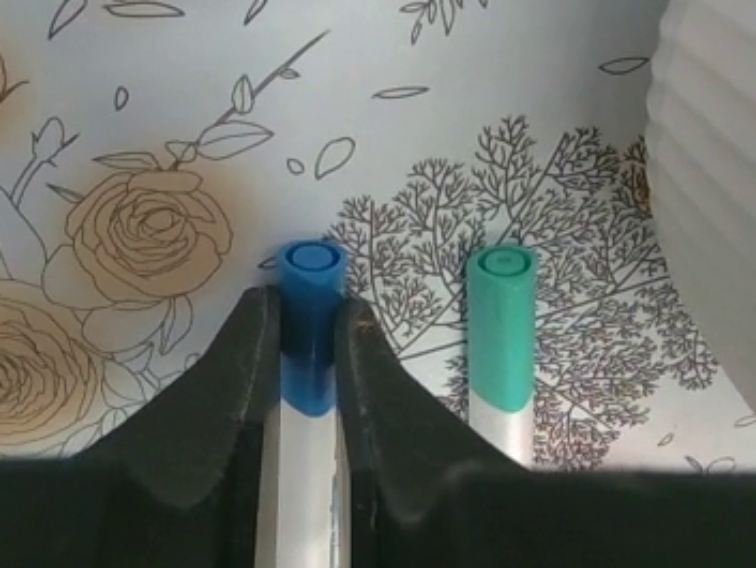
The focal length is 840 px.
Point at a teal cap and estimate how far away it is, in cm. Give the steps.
Pixel: (500, 273)
Endpoints: (467, 329), (534, 329)
Size in the image = 534 − 467 = 67 px
Physical size ≈ 1.2 cm
Depth = focal length × physical size ÷ size in the image = 840 × 1.2 ÷ 67 = 15.0 cm
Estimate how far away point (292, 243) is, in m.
0.14
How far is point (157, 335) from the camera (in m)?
0.15
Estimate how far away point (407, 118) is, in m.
0.14
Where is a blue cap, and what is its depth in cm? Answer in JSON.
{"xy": [311, 266], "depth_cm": 14.2}
